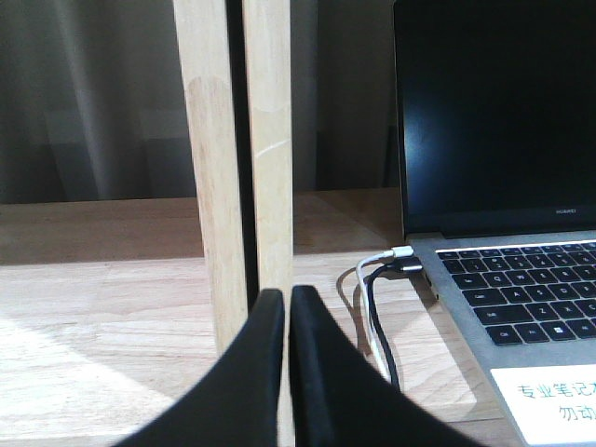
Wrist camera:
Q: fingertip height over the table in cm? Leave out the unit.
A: 15.7
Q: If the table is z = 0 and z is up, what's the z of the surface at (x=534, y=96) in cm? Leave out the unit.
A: 12.7
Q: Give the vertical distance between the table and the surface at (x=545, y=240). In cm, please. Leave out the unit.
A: 1.6
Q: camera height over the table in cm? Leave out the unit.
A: 24.0
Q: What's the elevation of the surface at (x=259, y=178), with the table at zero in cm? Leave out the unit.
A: 16.9
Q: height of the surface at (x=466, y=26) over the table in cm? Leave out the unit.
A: 18.6
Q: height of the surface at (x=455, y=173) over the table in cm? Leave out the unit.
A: 6.5
